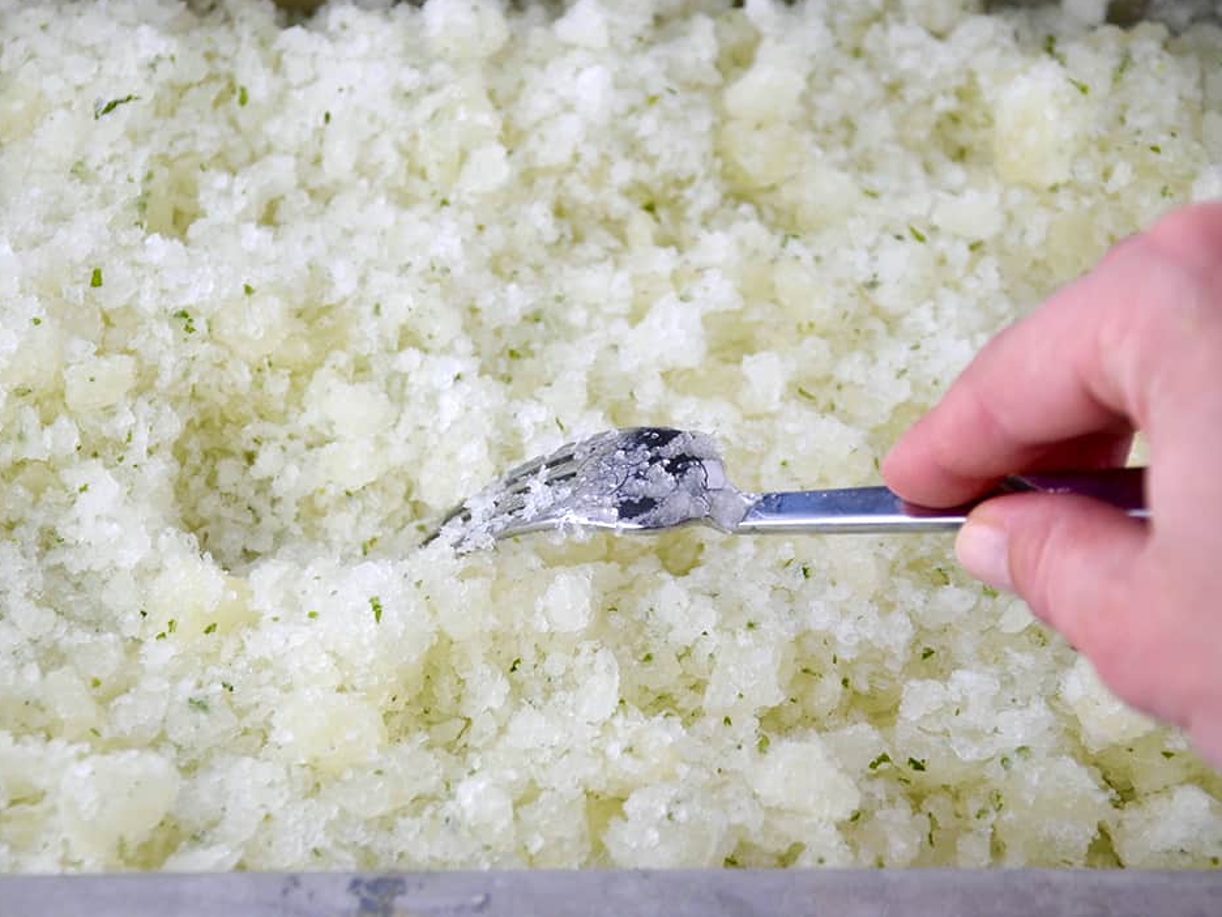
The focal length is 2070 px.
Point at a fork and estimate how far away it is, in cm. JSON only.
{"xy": [714, 502], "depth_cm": 45.7}
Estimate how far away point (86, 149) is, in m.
0.529
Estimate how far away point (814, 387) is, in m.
0.527
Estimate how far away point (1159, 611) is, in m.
0.345
